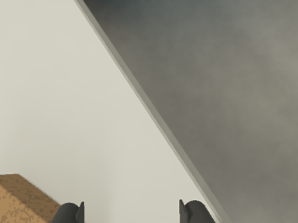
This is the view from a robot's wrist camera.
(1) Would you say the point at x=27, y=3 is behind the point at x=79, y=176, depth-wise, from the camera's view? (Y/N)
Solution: Y
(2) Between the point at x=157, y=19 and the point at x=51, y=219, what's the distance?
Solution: around 1010 millimeters
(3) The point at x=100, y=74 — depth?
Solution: around 291 millimeters
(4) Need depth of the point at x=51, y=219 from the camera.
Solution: around 255 millimeters
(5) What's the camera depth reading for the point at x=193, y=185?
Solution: around 249 millimeters
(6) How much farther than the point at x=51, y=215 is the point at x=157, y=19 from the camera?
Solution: around 904 millimeters
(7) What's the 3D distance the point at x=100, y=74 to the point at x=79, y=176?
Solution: around 93 millimeters
